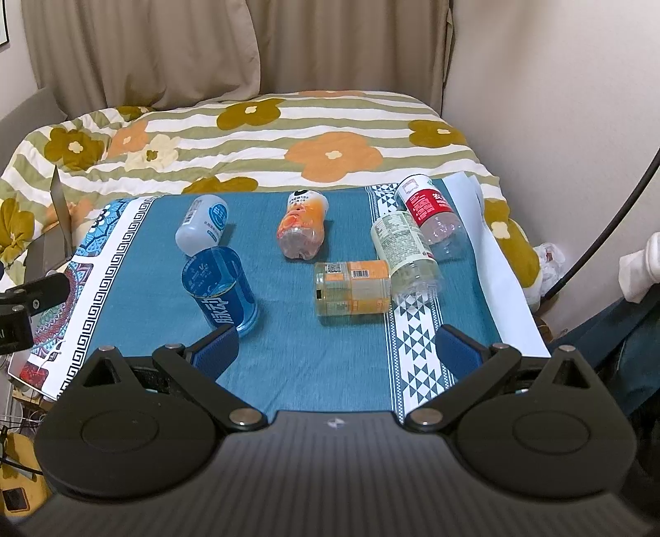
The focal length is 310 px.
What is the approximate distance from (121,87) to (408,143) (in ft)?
4.72

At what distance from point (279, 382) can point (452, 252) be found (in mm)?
269

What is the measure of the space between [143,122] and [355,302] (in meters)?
1.31

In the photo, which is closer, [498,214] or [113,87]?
[498,214]

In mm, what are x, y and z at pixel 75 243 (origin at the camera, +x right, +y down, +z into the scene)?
(-756, -37, 659)

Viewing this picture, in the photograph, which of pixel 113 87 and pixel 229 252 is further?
pixel 113 87

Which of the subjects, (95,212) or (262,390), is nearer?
(262,390)

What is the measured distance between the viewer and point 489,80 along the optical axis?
0.90 metres

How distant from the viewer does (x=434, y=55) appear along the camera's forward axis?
1.17m

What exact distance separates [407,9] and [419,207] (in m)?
1.25

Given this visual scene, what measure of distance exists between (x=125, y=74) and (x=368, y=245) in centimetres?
156.8

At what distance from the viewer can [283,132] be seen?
0.97m

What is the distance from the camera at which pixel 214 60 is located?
1113 millimetres

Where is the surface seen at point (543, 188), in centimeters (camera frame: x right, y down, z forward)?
(62.7, -20.4, 75.6)

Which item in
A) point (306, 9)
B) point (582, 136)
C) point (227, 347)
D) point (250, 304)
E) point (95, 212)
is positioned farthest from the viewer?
point (306, 9)

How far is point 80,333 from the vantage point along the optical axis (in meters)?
0.31

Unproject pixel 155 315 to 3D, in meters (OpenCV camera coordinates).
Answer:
(-0.226, 0.075, 0.336)

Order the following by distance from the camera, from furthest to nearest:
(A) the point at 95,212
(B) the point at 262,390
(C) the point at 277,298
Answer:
(A) the point at 95,212 > (C) the point at 277,298 > (B) the point at 262,390

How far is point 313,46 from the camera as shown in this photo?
1.18 meters

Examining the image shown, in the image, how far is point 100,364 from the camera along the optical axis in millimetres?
68

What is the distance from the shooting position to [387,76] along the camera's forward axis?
4.299 feet

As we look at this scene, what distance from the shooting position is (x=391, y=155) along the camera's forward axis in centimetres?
88.0

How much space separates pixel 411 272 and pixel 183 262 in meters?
0.30
